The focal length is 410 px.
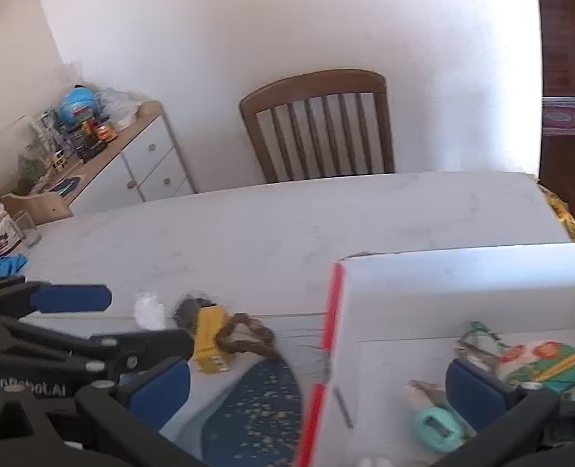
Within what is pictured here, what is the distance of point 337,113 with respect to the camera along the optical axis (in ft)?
4.040

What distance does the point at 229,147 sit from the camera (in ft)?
4.693

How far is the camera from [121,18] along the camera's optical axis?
1.177 m

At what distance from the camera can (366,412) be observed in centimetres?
32.8

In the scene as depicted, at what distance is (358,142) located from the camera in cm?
126.1

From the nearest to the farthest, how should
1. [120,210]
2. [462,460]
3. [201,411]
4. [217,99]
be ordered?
[462,460] → [201,411] → [120,210] → [217,99]

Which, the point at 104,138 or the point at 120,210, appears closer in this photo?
the point at 120,210

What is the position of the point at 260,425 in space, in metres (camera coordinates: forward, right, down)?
(0.349, -0.027, 0.177)

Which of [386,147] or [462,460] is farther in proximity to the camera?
[386,147]

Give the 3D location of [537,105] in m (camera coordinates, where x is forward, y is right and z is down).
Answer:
(1.106, 0.803, -0.442)

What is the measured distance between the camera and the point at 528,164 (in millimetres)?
1239

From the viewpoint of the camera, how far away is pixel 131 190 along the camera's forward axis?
1.173 m

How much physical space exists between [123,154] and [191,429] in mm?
980

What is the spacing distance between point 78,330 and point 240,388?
0.304 metres

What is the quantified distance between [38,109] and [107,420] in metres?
1.482

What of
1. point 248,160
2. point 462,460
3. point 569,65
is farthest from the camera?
point 569,65

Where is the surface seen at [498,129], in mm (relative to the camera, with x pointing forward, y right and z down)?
(1194, 689, -359)

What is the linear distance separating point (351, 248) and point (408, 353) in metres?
0.184

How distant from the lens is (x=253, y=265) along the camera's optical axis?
54.4cm

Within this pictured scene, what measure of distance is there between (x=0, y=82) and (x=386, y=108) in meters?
1.237

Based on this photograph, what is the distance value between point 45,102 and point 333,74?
39.49 inches

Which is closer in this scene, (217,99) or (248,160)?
(217,99)

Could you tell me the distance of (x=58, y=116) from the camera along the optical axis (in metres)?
1.251
